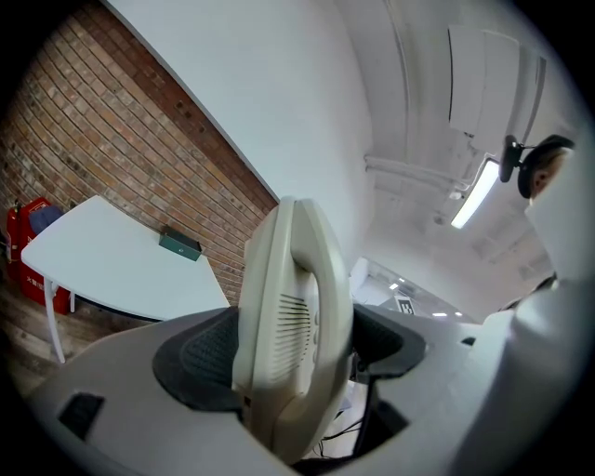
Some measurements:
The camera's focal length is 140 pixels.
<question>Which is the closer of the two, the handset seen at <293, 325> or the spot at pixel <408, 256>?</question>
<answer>The nearer one is the handset seen at <293, 325>.</answer>
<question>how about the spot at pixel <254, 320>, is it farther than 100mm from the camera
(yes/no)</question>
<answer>No.</answer>
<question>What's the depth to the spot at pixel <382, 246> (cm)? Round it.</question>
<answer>The depth is 291cm.</answer>
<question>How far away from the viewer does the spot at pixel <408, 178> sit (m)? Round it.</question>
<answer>Looks like 1.52m.</answer>
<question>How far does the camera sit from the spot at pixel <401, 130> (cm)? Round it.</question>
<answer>It's about 126cm away.</answer>
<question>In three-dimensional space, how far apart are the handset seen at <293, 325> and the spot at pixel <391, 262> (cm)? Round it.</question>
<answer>Straight line: 338cm.</answer>
